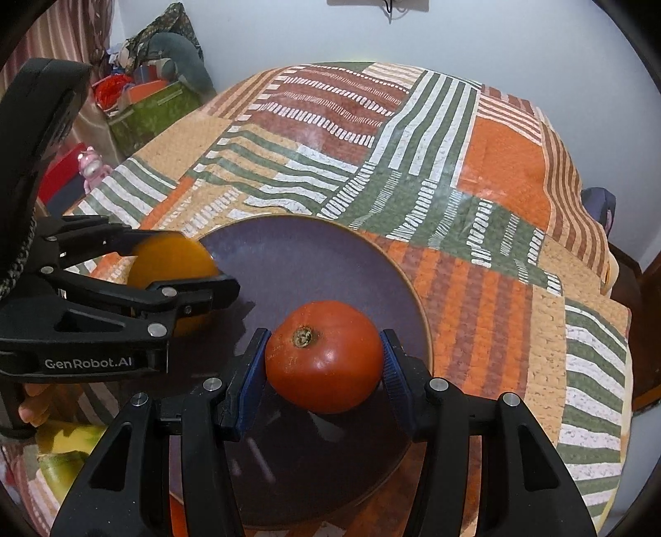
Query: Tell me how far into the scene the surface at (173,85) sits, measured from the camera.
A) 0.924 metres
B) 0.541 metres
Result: A) 0.924 metres
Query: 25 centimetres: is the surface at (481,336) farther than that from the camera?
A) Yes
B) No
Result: B) No
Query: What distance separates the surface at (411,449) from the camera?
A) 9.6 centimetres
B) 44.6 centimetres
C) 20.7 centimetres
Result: A) 9.6 centimetres
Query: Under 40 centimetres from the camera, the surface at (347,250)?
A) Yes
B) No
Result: A) Yes
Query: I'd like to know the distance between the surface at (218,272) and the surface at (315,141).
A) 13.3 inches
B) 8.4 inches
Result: B) 8.4 inches
